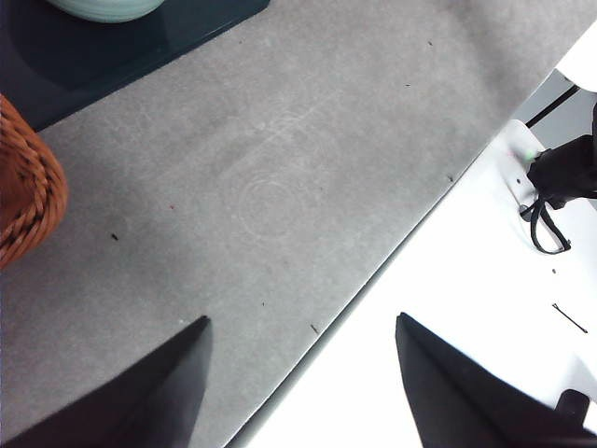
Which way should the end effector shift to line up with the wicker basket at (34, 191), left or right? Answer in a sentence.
With the gripper as reference, the wicker basket at (34, 191) sits to the left.
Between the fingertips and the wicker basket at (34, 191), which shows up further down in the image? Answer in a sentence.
In the image, the fingertips appear further down.
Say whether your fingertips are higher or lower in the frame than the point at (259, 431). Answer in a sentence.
In the frame, the fingertips appear higher than the point at (259, 431).
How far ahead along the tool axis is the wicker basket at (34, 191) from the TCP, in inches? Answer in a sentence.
The approach-axis offset between the TCP and the wicker basket at (34, 191) is 4.2 inches.
